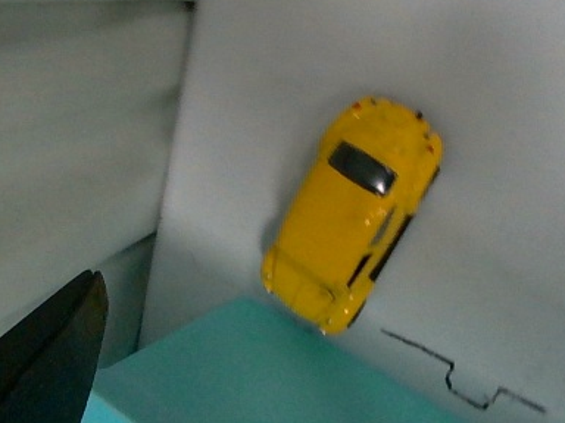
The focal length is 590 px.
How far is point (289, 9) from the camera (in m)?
0.250
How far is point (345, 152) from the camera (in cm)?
22.1
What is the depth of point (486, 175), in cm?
22.2
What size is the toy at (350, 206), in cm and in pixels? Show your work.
Real size ≈ 9.5 cm
Endpoints: (293, 311), (406, 108)
Apparent size = sqrt((406 - 293)^2 + (311 - 108)^2) = 232 px
